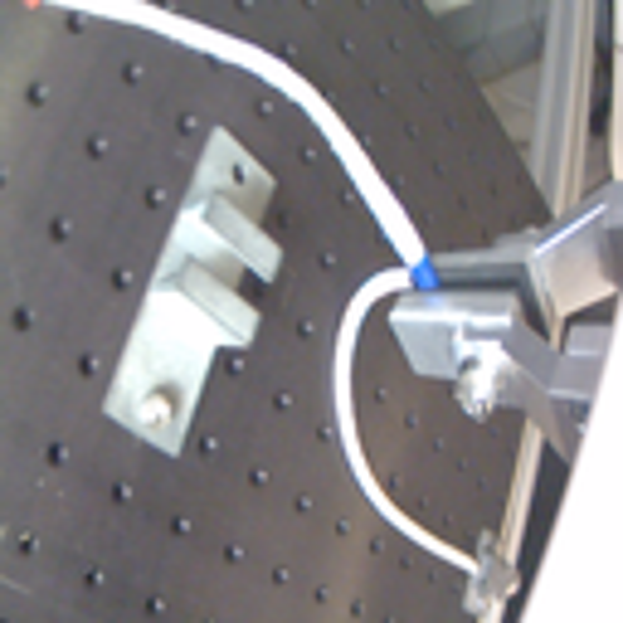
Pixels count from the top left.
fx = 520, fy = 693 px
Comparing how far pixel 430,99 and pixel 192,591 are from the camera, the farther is pixel 430,99.
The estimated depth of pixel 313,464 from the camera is 0.218 metres.
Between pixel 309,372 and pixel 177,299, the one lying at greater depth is pixel 309,372.
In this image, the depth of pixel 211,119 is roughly 0.189 metres.
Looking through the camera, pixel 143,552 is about 0.172 metres away.
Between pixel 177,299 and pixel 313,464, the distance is 0.089 metres.
